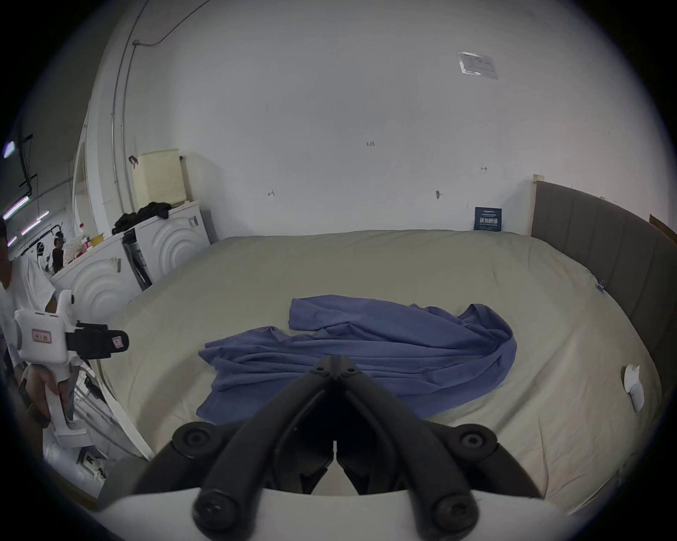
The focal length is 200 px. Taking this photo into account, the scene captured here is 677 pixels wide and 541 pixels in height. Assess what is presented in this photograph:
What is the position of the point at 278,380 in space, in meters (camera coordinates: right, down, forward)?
(-0.098, 0.179, 0.286)

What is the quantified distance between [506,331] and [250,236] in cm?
136.9

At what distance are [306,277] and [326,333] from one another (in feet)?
0.935

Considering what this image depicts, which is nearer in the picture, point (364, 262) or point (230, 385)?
point (230, 385)

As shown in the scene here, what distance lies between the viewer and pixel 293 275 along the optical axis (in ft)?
2.192

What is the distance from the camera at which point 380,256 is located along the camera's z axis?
71.8 centimetres

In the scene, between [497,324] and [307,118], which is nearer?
[497,324]

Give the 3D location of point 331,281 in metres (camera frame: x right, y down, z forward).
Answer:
(-0.021, 0.032, 0.602)

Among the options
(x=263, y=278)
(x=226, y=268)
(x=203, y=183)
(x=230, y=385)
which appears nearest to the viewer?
(x=230, y=385)

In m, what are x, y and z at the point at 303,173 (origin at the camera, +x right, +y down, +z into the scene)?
(-0.206, -0.566, 1.060)

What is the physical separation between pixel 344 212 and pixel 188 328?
0.944 m

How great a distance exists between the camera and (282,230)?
1.268 meters

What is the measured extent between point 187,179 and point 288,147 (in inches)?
40.05

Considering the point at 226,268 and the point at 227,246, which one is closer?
the point at 226,268

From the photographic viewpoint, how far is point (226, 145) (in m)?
1.063

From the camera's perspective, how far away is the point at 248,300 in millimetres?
556

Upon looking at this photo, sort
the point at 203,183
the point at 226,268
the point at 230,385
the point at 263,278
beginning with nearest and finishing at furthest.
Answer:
the point at 230,385 < the point at 263,278 < the point at 226,268 < the point at 203,183

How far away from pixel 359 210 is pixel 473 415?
1.048 meters

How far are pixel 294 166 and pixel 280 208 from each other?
28.1 cm

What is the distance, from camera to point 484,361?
0.792 feet

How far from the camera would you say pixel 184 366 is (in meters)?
0.335

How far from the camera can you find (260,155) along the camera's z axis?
3.470ft

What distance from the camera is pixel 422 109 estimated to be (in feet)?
2.428
